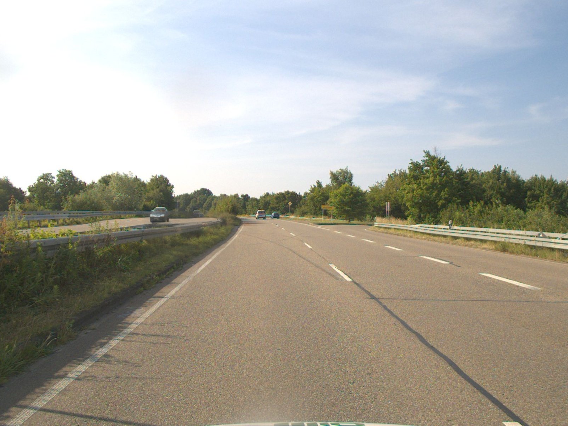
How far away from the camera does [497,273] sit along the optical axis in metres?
14.5

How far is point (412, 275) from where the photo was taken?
13814mm

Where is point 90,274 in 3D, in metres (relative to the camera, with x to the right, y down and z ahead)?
(-3.70, 1.11, 10.98)

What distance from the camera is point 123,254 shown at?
45.6 ft

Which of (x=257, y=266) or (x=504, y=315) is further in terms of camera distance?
(x=257, y=266)

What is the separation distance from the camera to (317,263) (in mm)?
17015

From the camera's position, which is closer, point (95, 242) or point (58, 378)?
point (58, 378)

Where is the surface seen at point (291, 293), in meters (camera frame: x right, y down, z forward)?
(0.14, 1.43, 10.76)

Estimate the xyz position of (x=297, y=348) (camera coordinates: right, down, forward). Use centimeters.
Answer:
(15, 146, 648)

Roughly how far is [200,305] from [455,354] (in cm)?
448

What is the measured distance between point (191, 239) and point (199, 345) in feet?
69.0

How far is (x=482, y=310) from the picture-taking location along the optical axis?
9.13 m

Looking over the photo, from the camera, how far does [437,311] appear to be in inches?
354

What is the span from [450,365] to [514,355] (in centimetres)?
100

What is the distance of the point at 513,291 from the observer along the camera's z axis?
1132cm

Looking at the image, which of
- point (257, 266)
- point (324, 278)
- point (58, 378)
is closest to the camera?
point (58, 378)

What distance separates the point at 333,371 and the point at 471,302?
514 centimetres

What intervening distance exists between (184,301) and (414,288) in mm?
4614

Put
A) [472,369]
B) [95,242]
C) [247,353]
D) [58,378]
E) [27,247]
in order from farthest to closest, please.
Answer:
[95,242]
[27,247]
[247,353]
[472,369]
[58,378]

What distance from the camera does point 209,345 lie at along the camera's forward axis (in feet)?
21.5

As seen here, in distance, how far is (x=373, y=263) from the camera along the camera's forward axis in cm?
1706

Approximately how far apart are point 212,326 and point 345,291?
3937 mm

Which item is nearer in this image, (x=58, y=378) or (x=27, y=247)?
(x=58, y=378)
